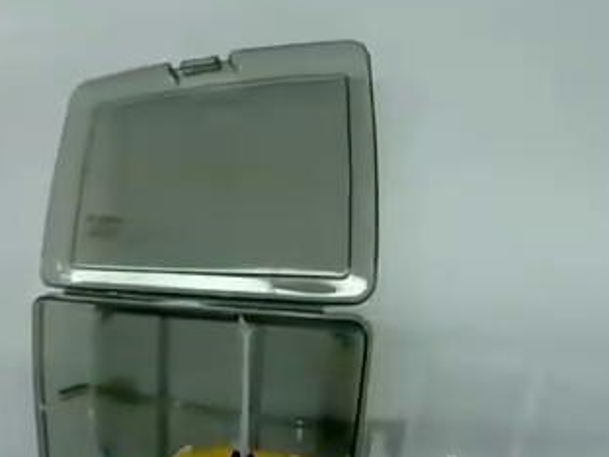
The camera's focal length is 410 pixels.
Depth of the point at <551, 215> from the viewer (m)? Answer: ~0.178 m
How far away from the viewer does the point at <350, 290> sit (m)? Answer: ~0.154 m
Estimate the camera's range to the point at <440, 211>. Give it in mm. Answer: ~189 mm
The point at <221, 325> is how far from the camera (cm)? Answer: ~19.9 cm
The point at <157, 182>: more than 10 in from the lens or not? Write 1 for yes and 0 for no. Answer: 0
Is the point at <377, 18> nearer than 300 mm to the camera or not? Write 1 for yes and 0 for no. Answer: 1
